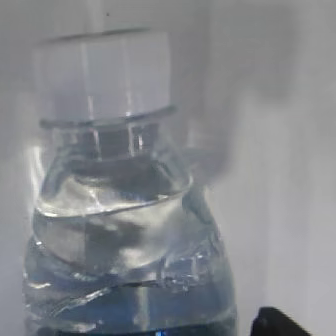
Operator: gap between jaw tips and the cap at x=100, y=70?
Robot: 2.8in
